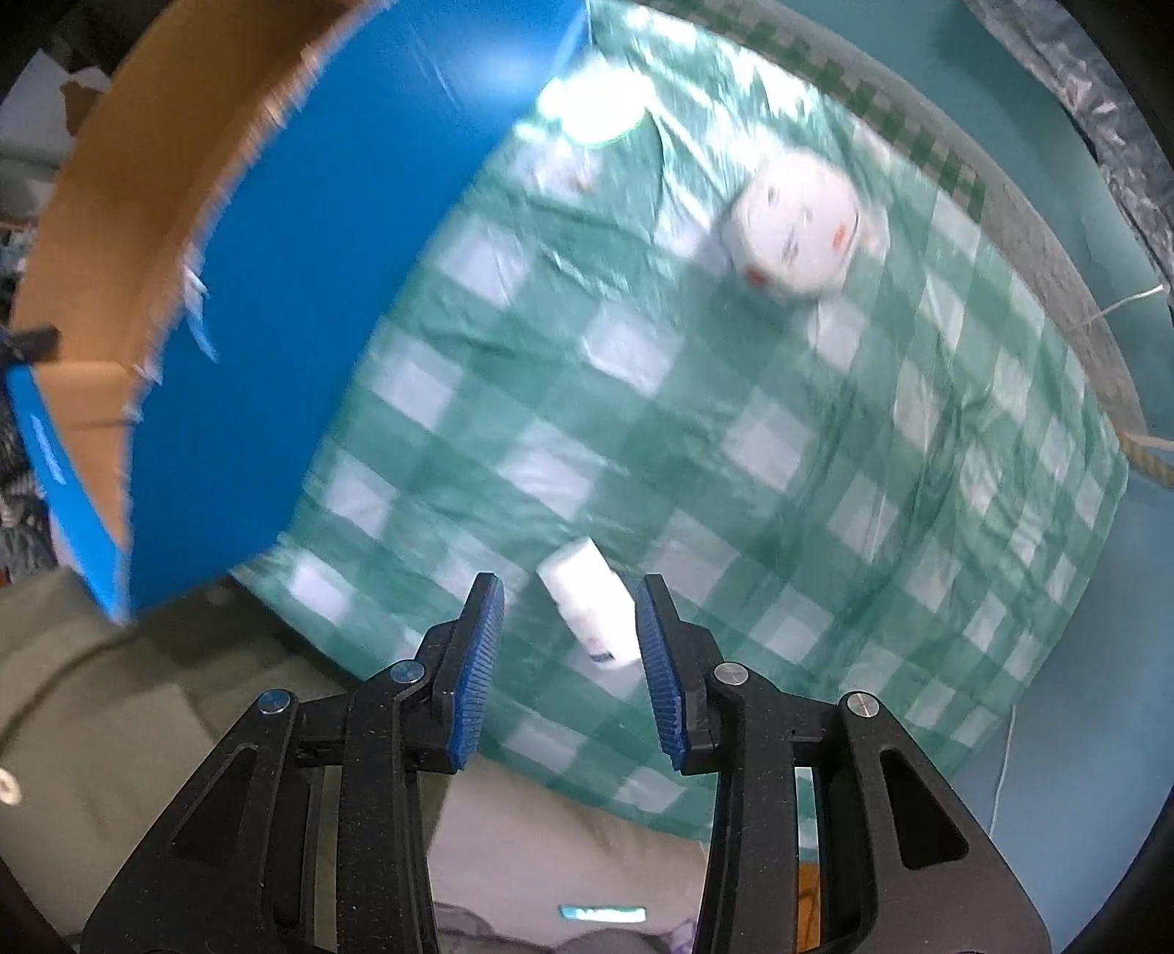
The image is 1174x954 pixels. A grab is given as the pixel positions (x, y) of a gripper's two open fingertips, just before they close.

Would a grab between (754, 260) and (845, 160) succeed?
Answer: No

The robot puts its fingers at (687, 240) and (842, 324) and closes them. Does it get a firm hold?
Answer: No

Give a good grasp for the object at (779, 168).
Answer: [[715, 186], [860, 274]]

